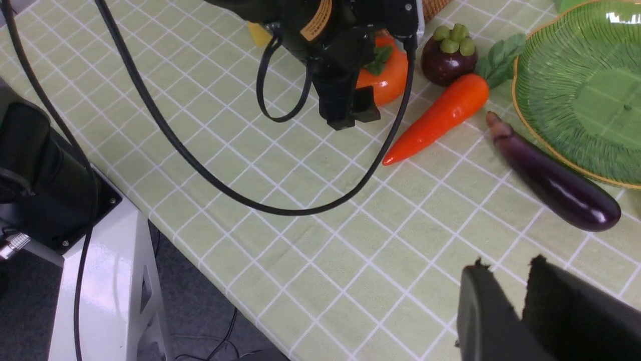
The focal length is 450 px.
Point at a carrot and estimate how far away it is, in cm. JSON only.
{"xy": [435, 118], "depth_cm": 49.8}
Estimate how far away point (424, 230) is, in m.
0.47
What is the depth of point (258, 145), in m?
0.57
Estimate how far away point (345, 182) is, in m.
0.52
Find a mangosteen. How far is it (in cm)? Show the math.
Pixel: (445, 62)
Endpoints: (434, 30), (458, 77)
Size in pixels = √((458 - 434)² + (77 - 30)²) = 53 px
Actual size ≈ 6.0 cm
Depth = focal length · actual size / size in pixels = 450 · 6.0 / 53 = 50.9 cm
